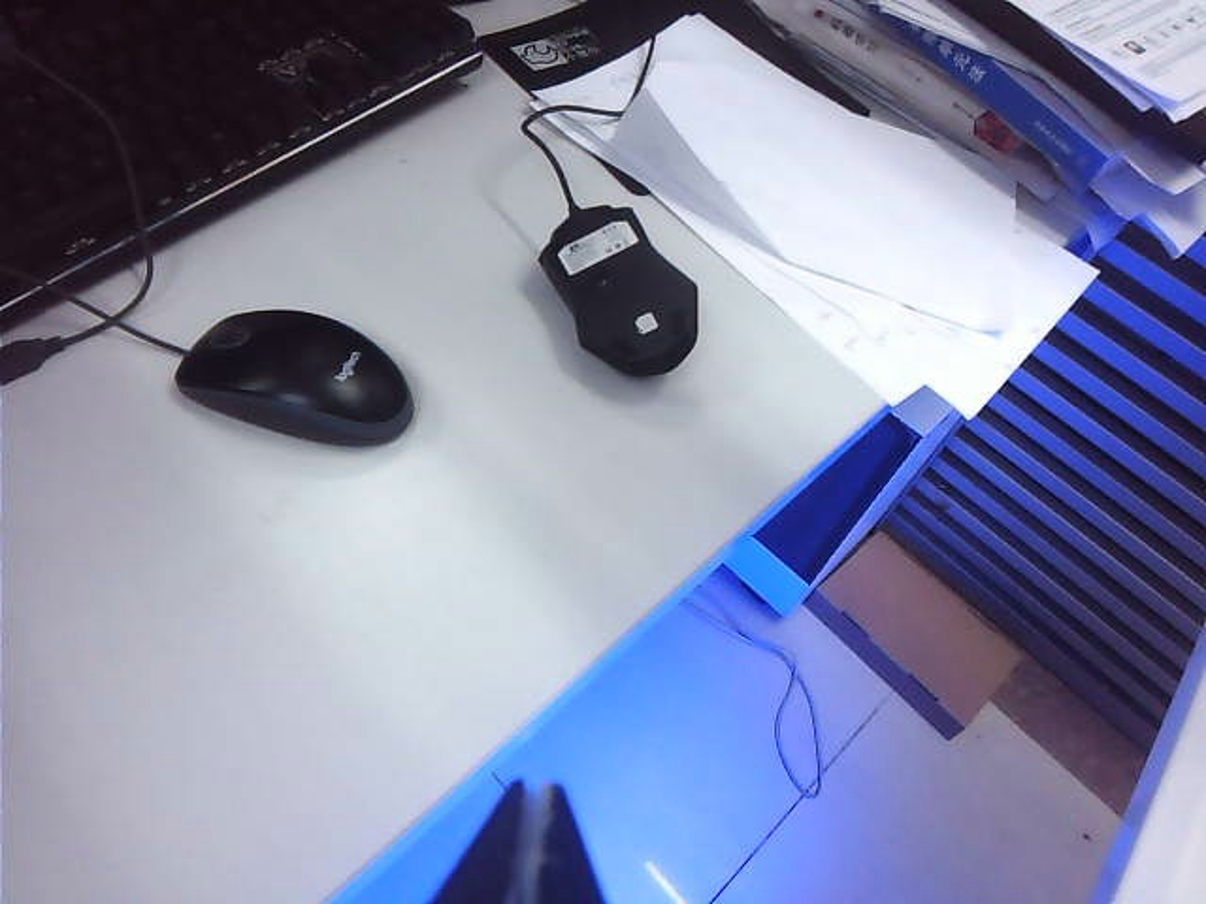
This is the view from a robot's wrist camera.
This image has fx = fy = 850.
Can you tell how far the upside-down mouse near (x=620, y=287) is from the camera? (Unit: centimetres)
46.8 centimetres
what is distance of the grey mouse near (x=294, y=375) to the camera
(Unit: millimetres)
399 millimetres
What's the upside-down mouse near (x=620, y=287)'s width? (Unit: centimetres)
6.2 centimetres
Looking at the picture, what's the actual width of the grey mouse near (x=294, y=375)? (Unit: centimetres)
6.1 centimetres
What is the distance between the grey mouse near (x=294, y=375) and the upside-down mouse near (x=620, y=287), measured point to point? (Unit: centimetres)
17.5 centimetres
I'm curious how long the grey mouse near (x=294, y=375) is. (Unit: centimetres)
10.7 centimetres
